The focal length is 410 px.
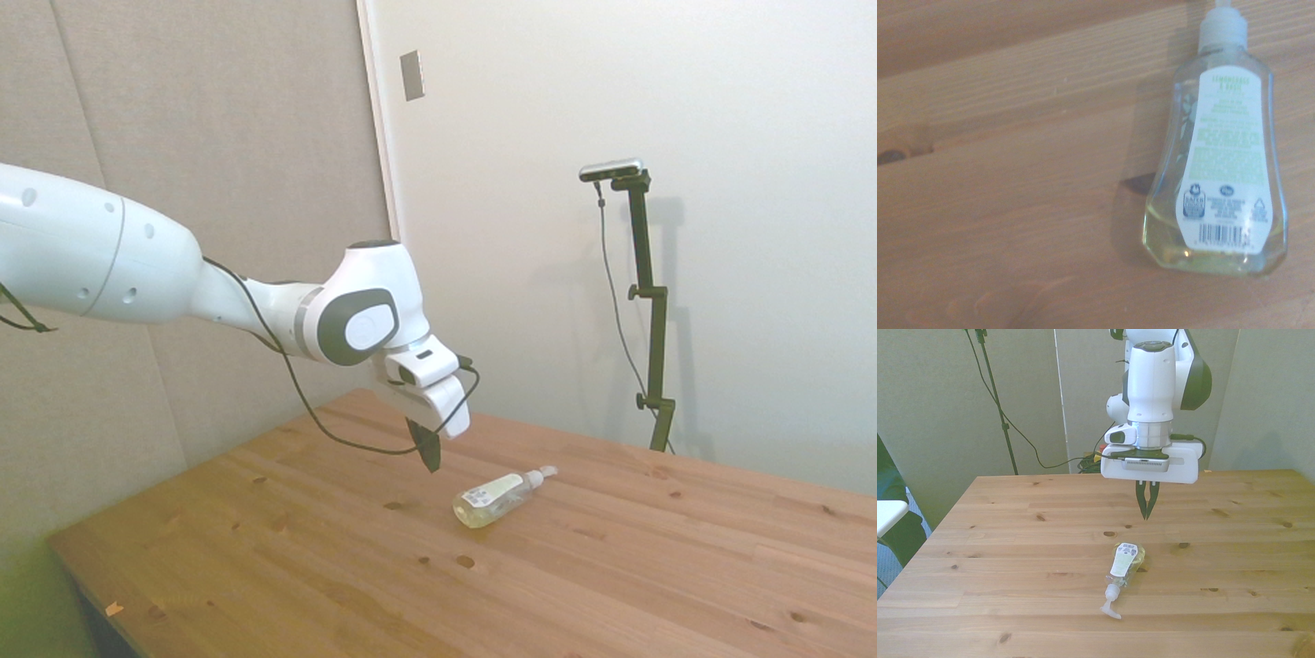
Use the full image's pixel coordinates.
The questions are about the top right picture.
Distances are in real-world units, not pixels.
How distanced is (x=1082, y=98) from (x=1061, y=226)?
0.073m

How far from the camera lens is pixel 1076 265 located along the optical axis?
0.213 meters

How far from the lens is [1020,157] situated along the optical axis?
0.749 ft

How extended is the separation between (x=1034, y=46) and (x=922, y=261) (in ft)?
0.439

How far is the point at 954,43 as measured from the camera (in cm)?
24.9

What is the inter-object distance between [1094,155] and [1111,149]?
1.0 cm

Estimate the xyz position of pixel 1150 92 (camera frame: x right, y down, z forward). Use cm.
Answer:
(3.0, -4.0, 23.3)

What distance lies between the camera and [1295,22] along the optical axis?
0.235m

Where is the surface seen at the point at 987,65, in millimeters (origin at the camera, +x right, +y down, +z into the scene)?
(-63, -58, 244)

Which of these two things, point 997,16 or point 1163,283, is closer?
point 1163,283

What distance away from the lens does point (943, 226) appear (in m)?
0.222

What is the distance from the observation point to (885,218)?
8.85 inches

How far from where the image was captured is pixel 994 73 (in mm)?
242

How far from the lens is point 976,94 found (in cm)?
23.9

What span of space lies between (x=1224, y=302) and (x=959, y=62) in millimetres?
196

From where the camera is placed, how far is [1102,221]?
217mm

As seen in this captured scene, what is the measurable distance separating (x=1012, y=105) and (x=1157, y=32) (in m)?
0.093

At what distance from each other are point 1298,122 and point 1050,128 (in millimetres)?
132

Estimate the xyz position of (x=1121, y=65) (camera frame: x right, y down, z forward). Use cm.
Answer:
(1.5, -5.7, 23.7)
